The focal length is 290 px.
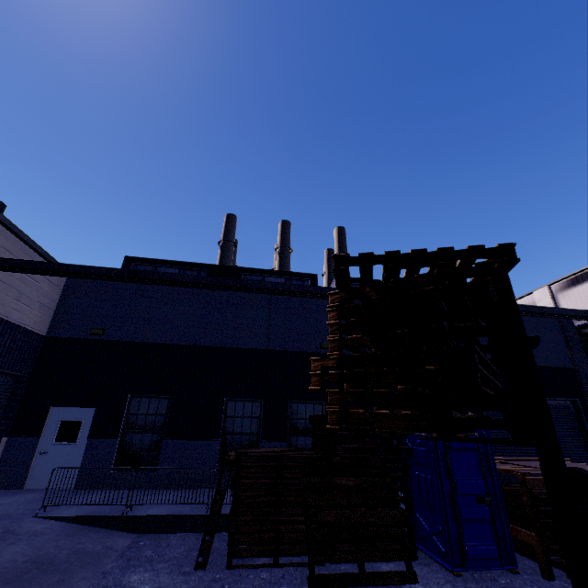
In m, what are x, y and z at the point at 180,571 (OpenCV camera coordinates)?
(-2.12, 5.17, 5.49)

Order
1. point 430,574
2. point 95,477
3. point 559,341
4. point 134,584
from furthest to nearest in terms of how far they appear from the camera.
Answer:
point 559,341 → point 95,477 → point 430,574 → point 134,584

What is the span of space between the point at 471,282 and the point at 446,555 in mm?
6074

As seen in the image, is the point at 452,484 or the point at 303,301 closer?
the point at 452,484

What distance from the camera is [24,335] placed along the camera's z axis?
10.3m

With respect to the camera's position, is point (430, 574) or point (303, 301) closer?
point (430, 574)

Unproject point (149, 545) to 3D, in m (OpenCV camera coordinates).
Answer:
(-3.23, 5.61, 6.56)

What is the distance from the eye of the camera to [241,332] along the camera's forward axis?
1254 cm

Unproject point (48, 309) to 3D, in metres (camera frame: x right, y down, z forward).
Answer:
(-9.48, 0.58, 11.34)

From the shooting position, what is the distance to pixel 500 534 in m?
6.05

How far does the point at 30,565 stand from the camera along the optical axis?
16.9 ft

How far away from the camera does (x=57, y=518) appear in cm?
705

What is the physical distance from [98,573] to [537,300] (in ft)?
72.1

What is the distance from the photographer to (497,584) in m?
5.32

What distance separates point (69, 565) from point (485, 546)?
7.98 meters

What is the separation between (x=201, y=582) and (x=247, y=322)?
28.0ft

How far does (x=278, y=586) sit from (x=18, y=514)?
6.67 meters

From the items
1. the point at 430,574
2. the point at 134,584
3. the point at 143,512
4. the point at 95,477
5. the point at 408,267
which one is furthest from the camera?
the point at 95,477

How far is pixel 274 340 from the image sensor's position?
12.6 m

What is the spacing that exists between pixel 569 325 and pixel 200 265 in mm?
19764

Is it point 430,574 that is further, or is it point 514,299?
point 430,574

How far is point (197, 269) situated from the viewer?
658 inches

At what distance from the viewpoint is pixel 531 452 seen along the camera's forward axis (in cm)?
1269
